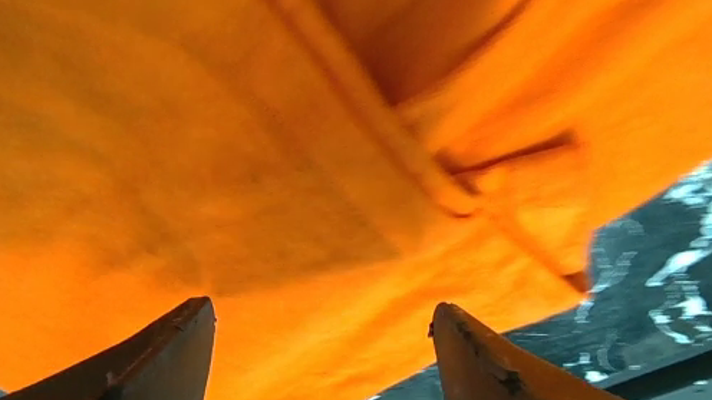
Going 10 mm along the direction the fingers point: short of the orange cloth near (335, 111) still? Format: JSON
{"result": true}
